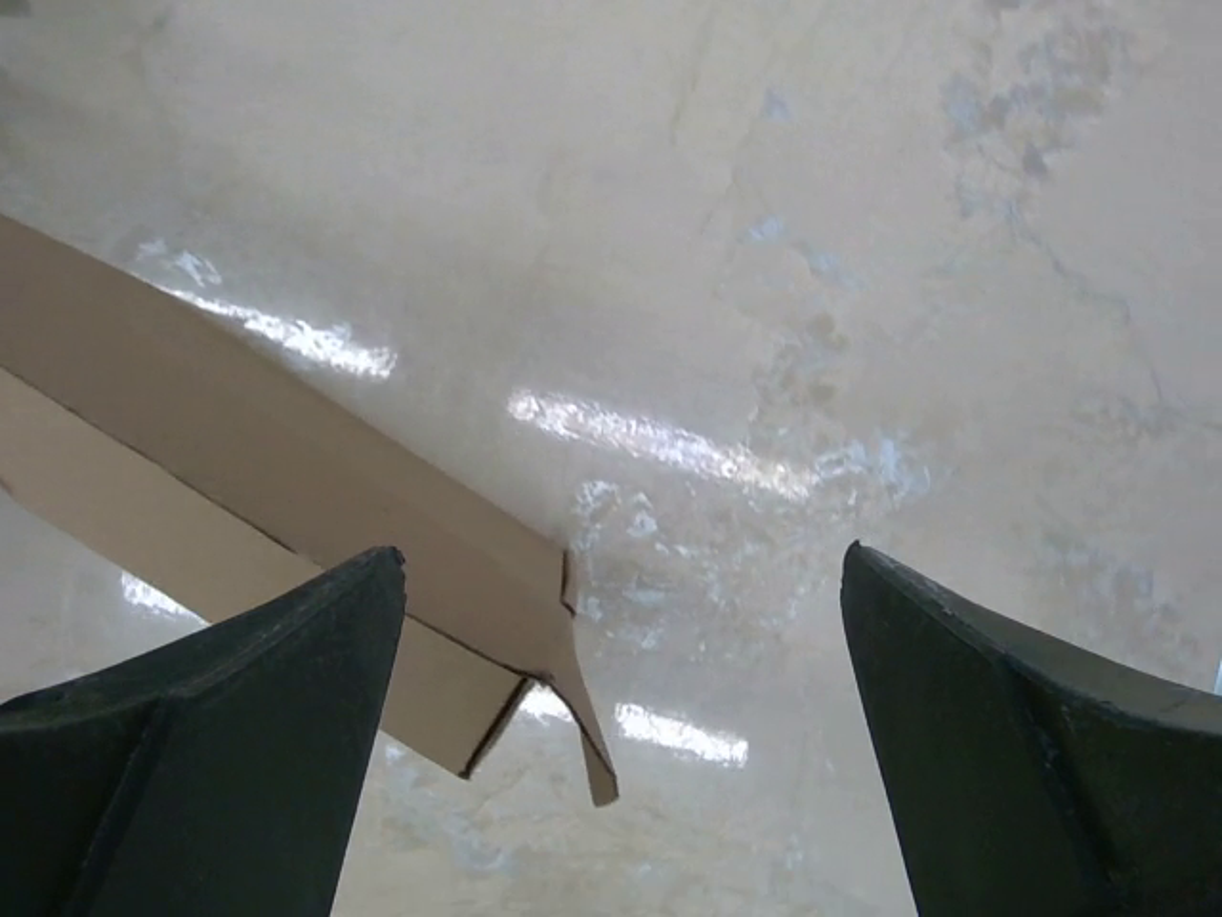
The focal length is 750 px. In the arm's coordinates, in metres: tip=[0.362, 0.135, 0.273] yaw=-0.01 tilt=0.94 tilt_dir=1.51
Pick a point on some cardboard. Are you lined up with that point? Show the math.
Cardboard: at (111, 467)
Where the gripper would land if lowered straight down: (591, 532)
Offset right in the picture ≈ -0.142 m
Offset up in the picture ≈ 0.022 m
Picture right, in the arm's axes = (cos(yaw), sin(yaw)) = (cos(-0.01), sin(-0.01)) = (1.000, -0.010)
Picture up, in the arm's axes = (-sin(yaw), cos(yaw)) = (0.010, 1.000)
Move = offset right × picture right + offset up × picture up = -0.142 × (1.000, -0.010) + 0.022 × (0.010, 1.000) = (-0.142, 0.023) m
New position = tip + move = (0.362, 0.135) + (-0.142, 0.023) = (0.220, 0.158) m
Length of the move = √((-0.142)² + 0.023²) = 0.144 m
Lined up (within 0.02 m)? 0.144 ≥ 0.02, so no
